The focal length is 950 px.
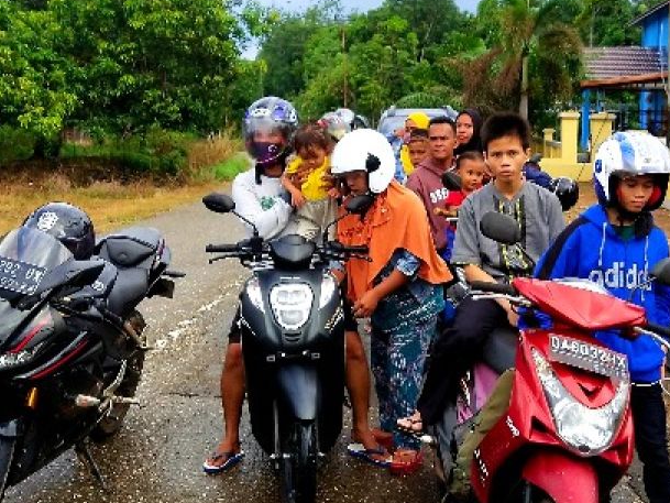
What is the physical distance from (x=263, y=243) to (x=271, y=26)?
60.5ft

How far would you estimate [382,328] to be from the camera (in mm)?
4715

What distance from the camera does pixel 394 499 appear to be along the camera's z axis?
174 inches

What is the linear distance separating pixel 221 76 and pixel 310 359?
17970 mm

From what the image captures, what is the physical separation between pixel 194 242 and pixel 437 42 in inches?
1549

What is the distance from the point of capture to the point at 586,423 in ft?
9.52

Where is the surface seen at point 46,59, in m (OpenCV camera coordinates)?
(-6.04, -4.01, 19.97)

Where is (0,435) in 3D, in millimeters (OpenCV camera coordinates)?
(-1238, 680, 3477)

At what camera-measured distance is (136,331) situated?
5.29 meters

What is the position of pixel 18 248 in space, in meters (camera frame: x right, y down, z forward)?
(-1.25, -0.01, 3.74)

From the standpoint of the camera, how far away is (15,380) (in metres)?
3.46

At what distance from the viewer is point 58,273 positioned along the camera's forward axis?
357 cm

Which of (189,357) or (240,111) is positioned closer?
(189,357)

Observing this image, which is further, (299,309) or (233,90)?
(233,90)

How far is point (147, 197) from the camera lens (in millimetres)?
19725

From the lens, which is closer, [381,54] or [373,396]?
[373,396]

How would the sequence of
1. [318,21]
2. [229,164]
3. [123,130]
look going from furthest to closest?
[318,21]
[229,164]
[123,130]

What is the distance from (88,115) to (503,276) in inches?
726

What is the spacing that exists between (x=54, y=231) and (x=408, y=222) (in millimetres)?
1613

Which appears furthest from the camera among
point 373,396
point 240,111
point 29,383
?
point 240,111

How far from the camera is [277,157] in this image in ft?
15.8

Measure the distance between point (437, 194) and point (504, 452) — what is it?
106 inches

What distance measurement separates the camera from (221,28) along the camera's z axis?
68.0 feet
